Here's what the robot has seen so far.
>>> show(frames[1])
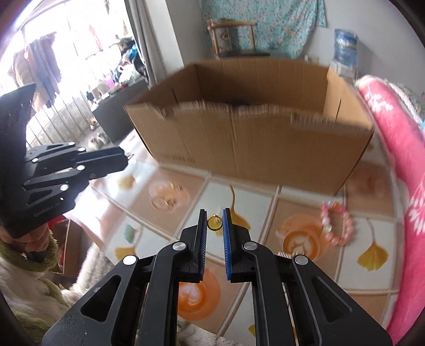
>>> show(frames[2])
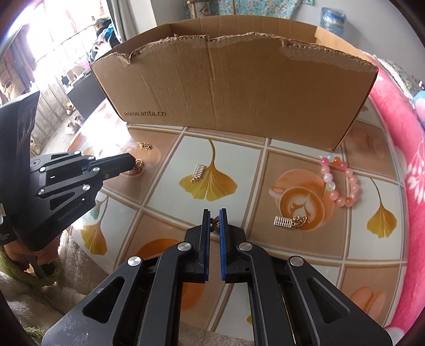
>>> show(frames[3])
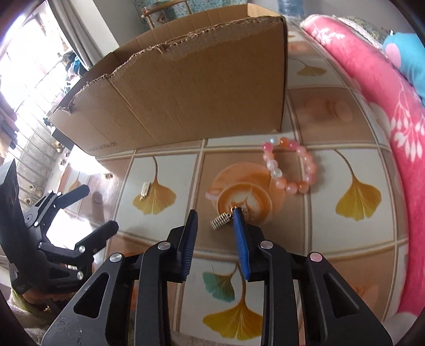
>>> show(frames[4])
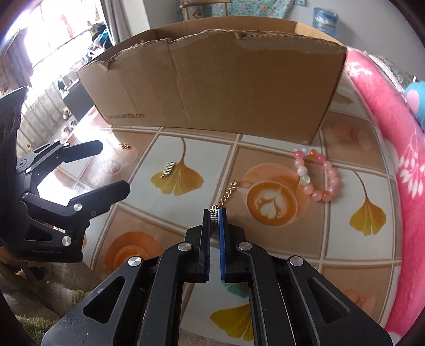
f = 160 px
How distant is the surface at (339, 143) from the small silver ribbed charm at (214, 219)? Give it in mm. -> about 175 millimeters
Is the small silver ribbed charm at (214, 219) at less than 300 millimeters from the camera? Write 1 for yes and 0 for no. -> 1
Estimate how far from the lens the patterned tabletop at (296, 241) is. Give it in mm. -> about 118 millimeters
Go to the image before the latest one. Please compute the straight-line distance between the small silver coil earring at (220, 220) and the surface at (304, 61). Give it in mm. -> about 278 millimeters
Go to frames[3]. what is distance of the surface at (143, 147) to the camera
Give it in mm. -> about 189 millimeters
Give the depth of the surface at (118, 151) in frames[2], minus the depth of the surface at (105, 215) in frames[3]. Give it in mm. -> 27 millimeters
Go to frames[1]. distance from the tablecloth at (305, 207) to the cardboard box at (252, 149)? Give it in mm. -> about 99 millimeters
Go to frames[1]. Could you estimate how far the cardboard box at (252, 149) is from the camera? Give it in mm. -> about 170 millimeters
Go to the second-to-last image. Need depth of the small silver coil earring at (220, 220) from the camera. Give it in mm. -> about 132 millimeters
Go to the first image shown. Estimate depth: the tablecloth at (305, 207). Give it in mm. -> about 178 millimeters
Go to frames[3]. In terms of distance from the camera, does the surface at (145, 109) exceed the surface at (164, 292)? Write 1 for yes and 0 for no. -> 1
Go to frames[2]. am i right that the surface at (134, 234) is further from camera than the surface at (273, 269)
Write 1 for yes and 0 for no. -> 1
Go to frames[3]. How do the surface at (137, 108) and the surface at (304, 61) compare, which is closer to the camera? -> the surface at (137, 108)
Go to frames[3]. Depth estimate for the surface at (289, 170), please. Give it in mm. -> about 142 millimeters
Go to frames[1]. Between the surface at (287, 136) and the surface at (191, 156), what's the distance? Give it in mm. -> about 134 millimeters
